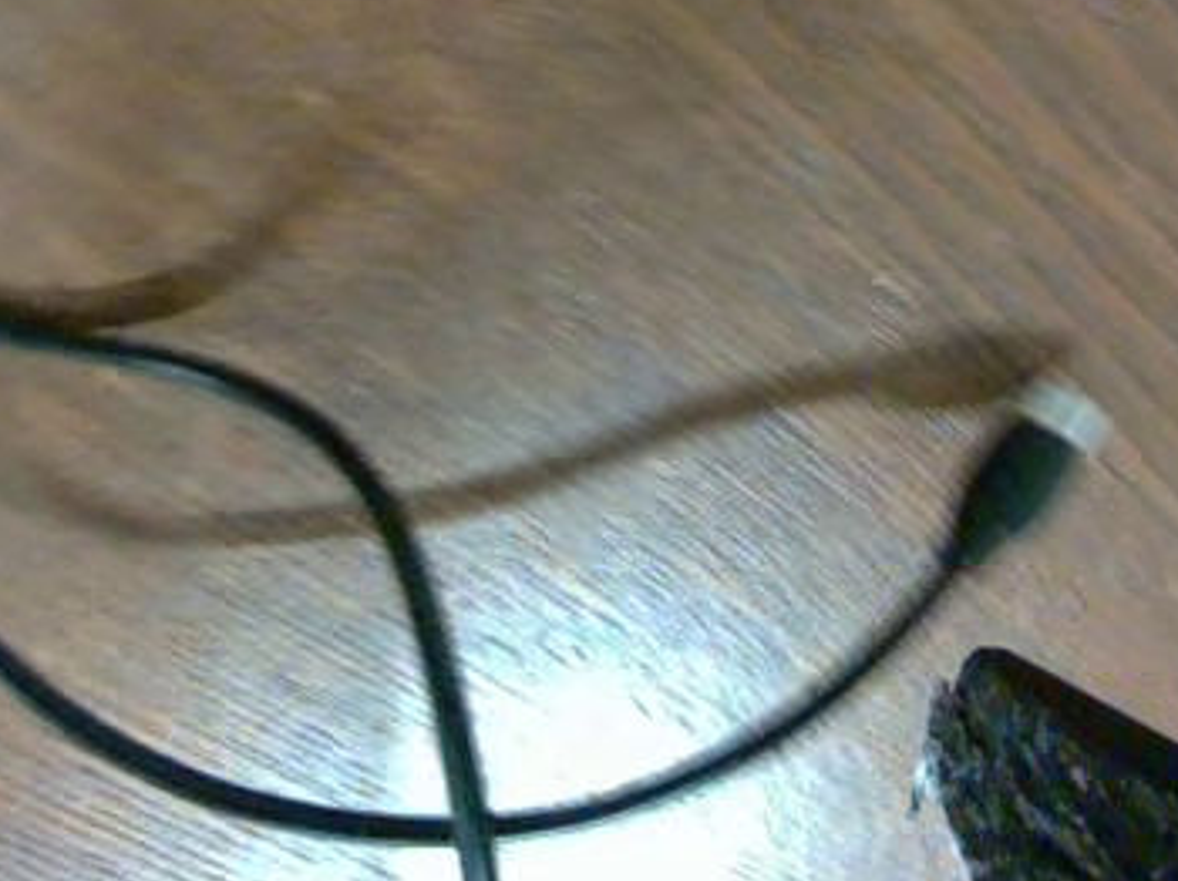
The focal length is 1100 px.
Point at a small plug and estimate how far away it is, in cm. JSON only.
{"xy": [1058, 428], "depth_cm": 14.5}
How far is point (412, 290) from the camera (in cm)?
13.1
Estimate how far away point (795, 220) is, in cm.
13.3
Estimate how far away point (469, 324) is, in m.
0.13
